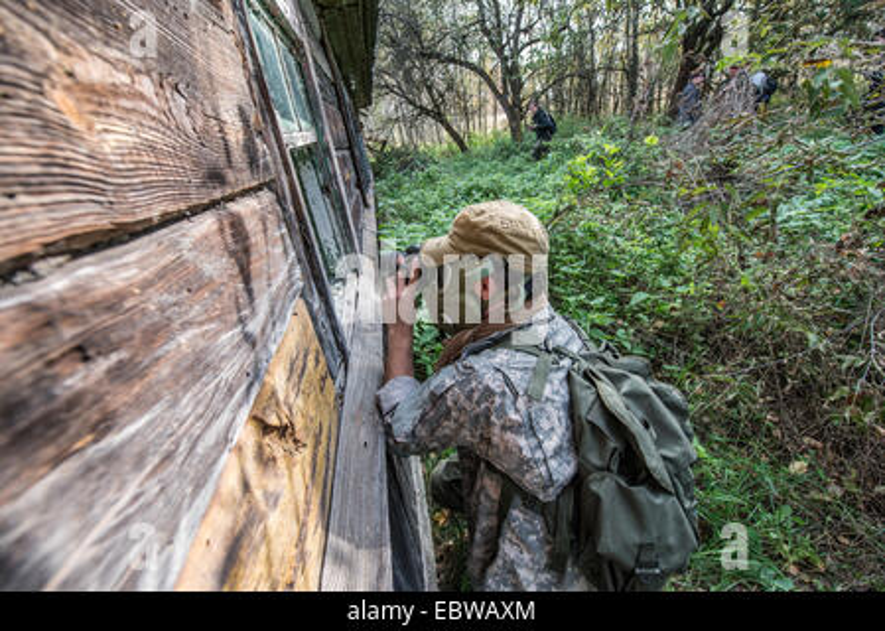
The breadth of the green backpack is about 37.6 cm.
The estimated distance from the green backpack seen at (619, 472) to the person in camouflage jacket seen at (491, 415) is 27.5 cm.
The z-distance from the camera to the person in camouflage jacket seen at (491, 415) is 95.8 cm.
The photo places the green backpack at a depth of 94.2 cm.
